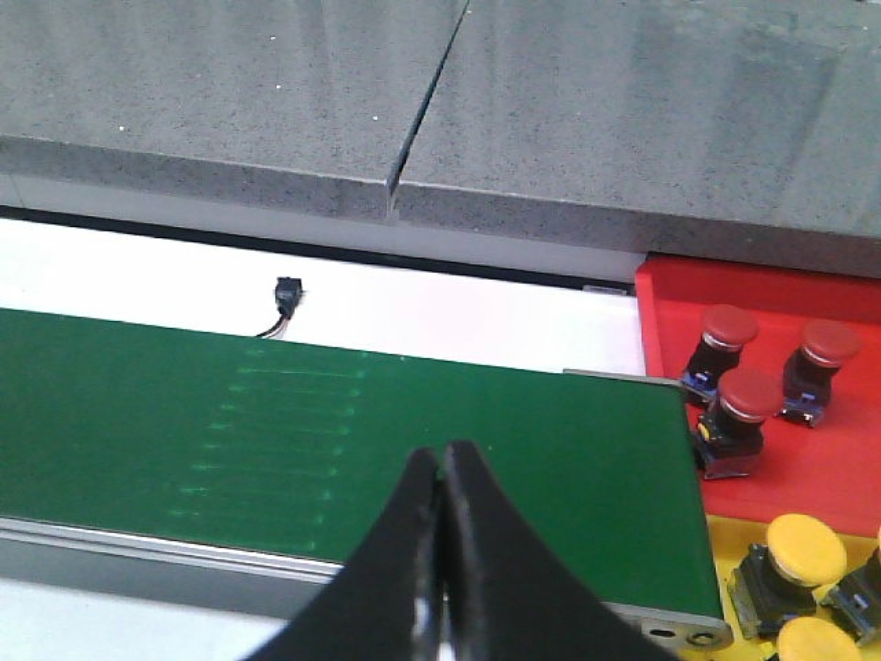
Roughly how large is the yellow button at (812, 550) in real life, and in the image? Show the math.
Real size ≈ 3.6 cm
Opposite edges: (770, 550), (844, 550)
Size in the image = 844 - 770 = 74 px
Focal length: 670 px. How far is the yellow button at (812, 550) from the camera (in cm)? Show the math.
Distance from the camera = focal length × real size / size in the image = 670 × 3.6 / 74 = 32.6 cm
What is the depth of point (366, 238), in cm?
61.3
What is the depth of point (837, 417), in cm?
49.8
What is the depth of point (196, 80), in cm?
68.2
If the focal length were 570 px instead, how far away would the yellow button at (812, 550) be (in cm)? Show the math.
Distance from the camera = focal length × real size / size in the image = 570 × 3.6 / 74 = 27.7 cm
